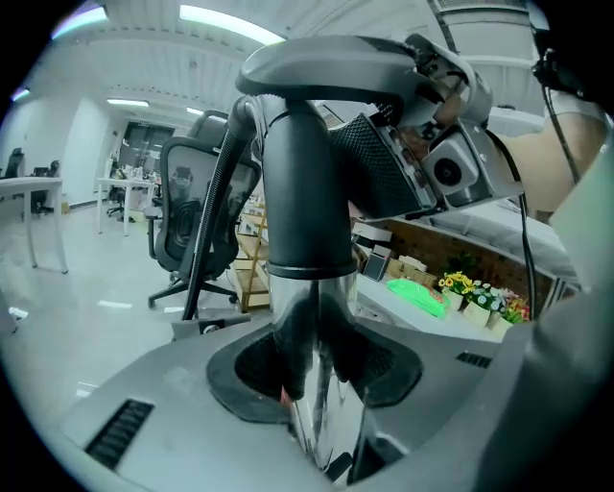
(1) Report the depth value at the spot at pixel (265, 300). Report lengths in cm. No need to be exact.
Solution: approx. 109 centimetres
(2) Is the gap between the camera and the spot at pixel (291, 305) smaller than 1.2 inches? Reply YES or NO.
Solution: NO
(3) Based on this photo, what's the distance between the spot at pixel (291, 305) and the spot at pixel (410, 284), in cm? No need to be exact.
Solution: approx. 63 centimetres
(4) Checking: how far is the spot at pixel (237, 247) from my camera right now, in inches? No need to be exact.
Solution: approx. 35 inches
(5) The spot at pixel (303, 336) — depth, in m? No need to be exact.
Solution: approx. 0.07 metres
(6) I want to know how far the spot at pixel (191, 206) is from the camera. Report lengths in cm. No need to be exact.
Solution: approx. 57 centimetres
